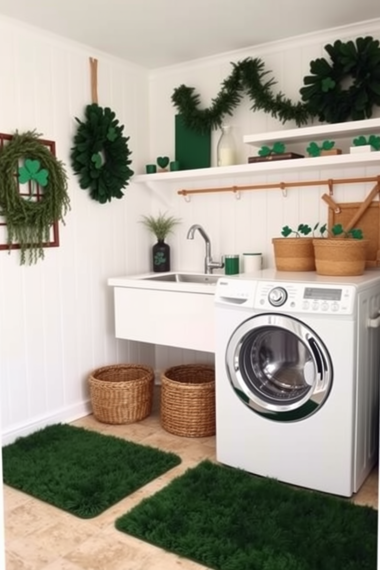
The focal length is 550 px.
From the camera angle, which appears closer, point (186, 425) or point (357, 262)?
point (357, 262)

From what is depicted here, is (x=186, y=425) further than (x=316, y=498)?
Yes

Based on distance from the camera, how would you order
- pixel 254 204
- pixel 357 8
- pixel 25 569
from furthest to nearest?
pixel 254 204 → pixel 357 8 → pixel 25 569

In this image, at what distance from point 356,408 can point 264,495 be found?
550 millimetres

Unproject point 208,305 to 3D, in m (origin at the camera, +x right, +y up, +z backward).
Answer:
(0.11, -0.11, -3.05)

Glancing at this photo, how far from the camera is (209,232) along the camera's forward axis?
3.72 meters

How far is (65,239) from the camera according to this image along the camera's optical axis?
10.8 feet

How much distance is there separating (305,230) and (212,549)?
1.76m

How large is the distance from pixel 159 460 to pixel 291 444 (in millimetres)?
700

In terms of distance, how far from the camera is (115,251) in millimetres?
3656

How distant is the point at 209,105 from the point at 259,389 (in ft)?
6.60

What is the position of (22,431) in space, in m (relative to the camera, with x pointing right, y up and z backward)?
(-0.94, -0.83, -3.07)

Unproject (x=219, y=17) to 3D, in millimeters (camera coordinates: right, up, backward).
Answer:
(157, 1419, -2895)

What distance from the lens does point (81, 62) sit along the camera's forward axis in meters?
3.33

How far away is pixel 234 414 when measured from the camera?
263 cm

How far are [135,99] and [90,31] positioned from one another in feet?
2.36

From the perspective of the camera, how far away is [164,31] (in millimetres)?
3098

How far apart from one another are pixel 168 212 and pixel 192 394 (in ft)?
4.62

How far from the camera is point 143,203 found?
3.89 m

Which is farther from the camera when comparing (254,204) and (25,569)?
(254,204)

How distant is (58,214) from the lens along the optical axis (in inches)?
121

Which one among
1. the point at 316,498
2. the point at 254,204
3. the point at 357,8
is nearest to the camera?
the point at 316,498

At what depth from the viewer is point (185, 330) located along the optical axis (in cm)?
315
